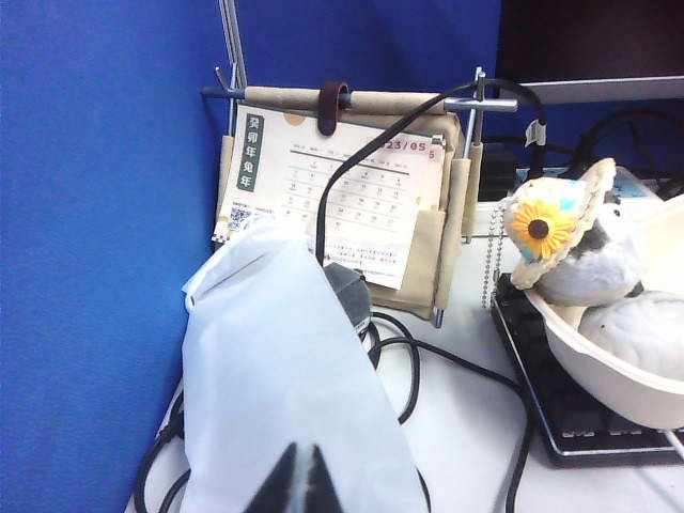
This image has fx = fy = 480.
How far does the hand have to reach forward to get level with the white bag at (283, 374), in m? 0.113
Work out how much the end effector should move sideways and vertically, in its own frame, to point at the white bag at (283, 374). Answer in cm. 2.4 left, 8.4 down
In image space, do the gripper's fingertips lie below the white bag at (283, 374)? yes
